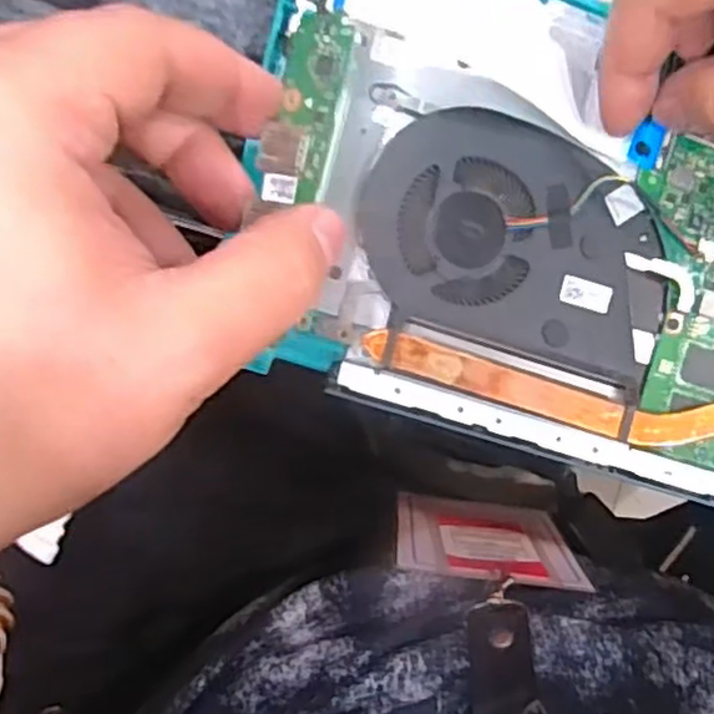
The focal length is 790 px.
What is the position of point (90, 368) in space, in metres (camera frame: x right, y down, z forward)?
(-0.050, 0.005, 0.171)

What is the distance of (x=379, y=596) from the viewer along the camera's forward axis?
0.351 metres

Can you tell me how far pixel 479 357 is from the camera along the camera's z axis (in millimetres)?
257

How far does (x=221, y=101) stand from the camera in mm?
227

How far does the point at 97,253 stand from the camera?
17.8 cm

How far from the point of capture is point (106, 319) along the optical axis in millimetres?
174

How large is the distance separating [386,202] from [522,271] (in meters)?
0.047

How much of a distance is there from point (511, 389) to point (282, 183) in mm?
92

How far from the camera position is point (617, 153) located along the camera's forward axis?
0.849 feet

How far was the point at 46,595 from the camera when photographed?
439 mm

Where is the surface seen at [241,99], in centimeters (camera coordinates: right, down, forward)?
(-2.7, -6.4, 23.1)

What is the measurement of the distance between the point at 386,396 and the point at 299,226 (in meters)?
0.068

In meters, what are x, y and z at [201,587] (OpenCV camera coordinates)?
(-0.079, 0.125, 0.425)

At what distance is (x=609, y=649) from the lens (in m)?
0.301

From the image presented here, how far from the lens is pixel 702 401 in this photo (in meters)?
0.254
